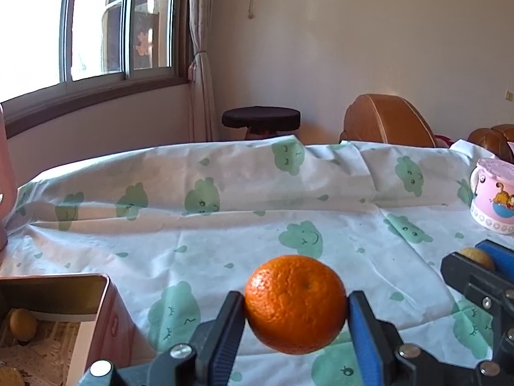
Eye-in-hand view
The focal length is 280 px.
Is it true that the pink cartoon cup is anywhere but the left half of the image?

yes

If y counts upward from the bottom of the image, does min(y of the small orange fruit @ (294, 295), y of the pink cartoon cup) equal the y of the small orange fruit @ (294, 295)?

yes

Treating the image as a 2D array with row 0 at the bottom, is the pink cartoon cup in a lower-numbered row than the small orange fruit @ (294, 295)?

no

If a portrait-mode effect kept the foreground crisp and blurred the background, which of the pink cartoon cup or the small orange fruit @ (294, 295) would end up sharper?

the small orange fruit

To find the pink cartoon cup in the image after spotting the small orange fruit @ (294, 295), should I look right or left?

right

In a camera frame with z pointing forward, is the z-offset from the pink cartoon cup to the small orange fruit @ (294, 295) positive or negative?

negative

